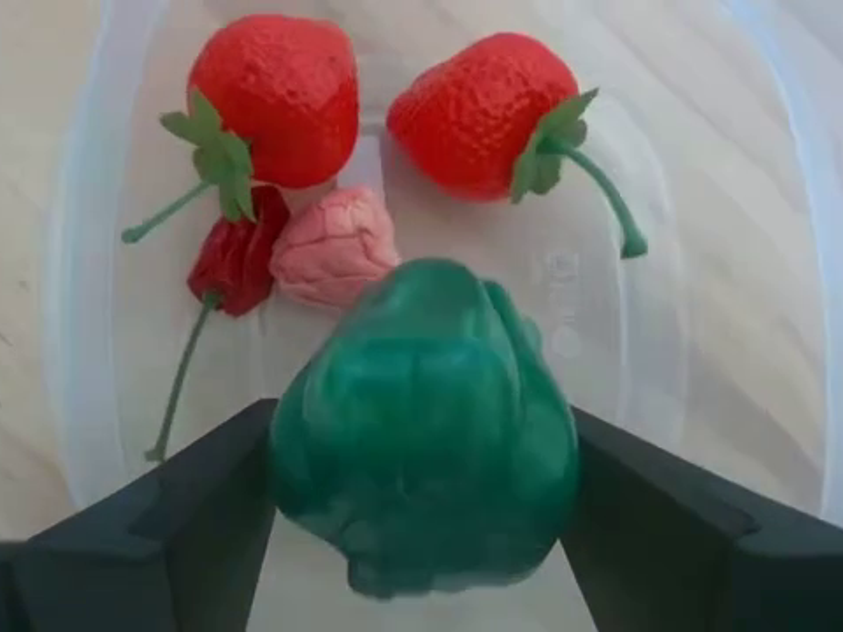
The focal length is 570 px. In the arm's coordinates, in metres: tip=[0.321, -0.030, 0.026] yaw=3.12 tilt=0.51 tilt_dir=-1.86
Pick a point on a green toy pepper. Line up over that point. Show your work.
Green toy pepper: pixel (424, 430)
Going straight down, the gripper lands at: (417, 414)
Gap right in the image ≈ -0.008 m
Gap up in the image ≈ 0.000 m
Image right, in the arm's axes = (cos(yaw), sin(yaw)) = (cos(3.12), sin(3.12)) = (-1.000, 0.022)
Image up, in the arm's axes = (-sin(yaw), cos(yaw)) = (-0.022, -1.000)
Move = gap right × image right + gap up × image up = -0.008 × (-1.000, 0.022) + 0.000 × (-0.022, -1.000) = (0.008, 0.000) m
Goal = tip + move = (0.321, -0.030) + (0.008, 0.000) = (0.329, -0.030) m
Distance to move = √(0.008² + 0.000²) = 0.008 m
Lined up before moving (within 0.02 m)? 0.008 < 0.02, so yes
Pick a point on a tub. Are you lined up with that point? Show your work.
Tub: pixel (85, 264)
Going straight down, the gripper lands at: (417, 414)
Gap right in the image ≈ -0.074 m
Gap up in the image ≈ 0.035 m
Image right, in the arm's axes = (cos(yaw), sin(yaw)) = (cos(3.12), sin(3.12)) = (-1.000, 0.022)
Image up, in the arm's axes = (-sin(yaw), cos(yaw)) = (-0.022, -1.000)
Move = gap right × image right + gap up × image up = -0.074 × (-1.000, 0.022) + 0.035 × (-0.022, -1.000) = (0.073, -0.037) m
Goal = tip + move = (0.321, -0.030) + (0.073, -0.037) = (0.394, -0.067) m
Distance to move = √(0.073² + (-0.037)²) = 0.082 m
Lined up (within 0.02 m)? 0.082 ≥ 0.02, so no
